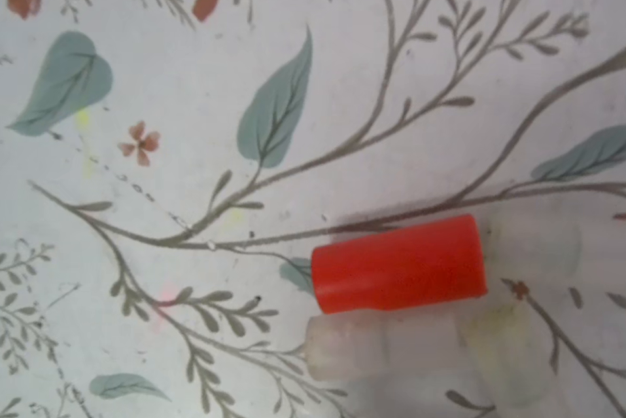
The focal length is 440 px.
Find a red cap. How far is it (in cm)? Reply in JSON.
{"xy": [415, 266], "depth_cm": 9.6}
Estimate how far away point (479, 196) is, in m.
0.106
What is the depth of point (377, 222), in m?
0.111
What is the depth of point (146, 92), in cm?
11.6
